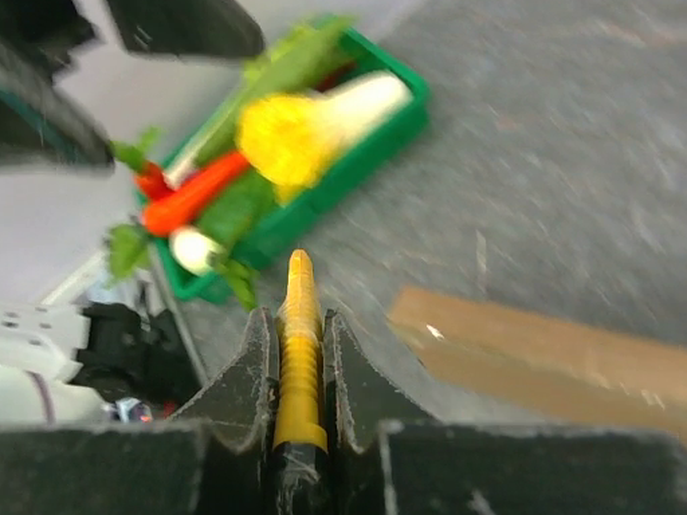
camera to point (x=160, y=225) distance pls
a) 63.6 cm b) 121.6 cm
a)

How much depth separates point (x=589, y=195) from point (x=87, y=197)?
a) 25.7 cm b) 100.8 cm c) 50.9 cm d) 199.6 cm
a)

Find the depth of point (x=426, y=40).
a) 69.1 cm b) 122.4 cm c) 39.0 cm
a)

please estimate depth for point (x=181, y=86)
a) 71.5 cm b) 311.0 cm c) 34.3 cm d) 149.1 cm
a)

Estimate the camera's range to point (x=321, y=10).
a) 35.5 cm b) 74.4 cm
b)

